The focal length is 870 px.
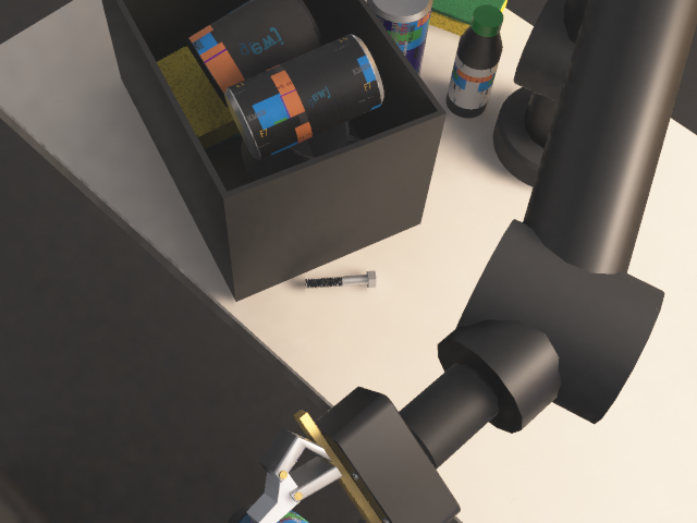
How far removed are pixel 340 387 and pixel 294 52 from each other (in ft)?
1.007

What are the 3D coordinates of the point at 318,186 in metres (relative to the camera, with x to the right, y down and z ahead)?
(-0.025, -0.061, 0.718)

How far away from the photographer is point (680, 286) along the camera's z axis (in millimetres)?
848

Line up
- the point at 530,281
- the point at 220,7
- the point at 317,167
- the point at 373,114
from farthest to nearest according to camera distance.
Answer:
the point at 220,7
the point at 373,114
the point at 317,167
the point at 530,281

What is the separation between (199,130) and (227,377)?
0.936 m

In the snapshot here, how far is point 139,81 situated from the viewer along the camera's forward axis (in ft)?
2.695

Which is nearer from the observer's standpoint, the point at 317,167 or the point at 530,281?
the point at 530,281

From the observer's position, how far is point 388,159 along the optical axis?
0.736 m

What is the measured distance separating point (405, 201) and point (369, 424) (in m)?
0.363

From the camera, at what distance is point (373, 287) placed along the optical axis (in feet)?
2.688

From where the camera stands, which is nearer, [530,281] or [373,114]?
[530,281]

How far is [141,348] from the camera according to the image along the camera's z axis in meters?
1.735

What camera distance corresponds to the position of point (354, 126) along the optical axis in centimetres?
91.8

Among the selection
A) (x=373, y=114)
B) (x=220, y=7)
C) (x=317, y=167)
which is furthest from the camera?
(x=220, y=7)

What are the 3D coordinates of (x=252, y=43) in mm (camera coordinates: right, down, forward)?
(-86, -196, 782)

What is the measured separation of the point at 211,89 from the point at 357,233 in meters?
0.205

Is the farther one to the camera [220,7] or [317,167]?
[220,7]

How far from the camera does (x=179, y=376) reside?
1709 millimetres

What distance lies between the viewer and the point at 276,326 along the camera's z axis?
2.633 ft

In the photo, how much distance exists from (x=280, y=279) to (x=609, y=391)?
0.381 metres

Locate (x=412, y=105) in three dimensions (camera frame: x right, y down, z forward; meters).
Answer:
(0.056, -0.137, 0.764)

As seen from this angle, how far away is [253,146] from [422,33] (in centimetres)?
25.4

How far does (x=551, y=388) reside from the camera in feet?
1.707
